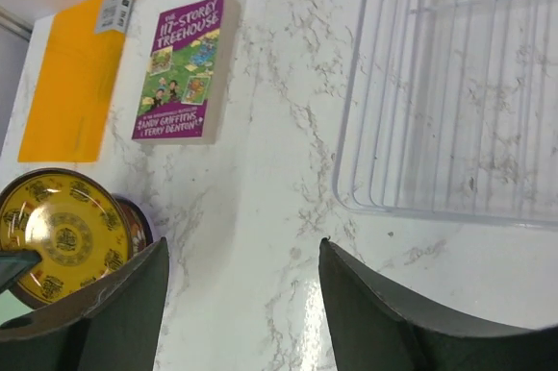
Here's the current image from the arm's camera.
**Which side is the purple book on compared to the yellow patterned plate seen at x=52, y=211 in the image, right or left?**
right

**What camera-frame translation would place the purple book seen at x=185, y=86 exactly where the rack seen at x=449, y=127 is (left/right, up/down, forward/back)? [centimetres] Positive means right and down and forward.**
[+26.7, +8.1, -14.8]

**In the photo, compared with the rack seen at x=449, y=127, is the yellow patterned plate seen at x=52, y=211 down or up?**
down

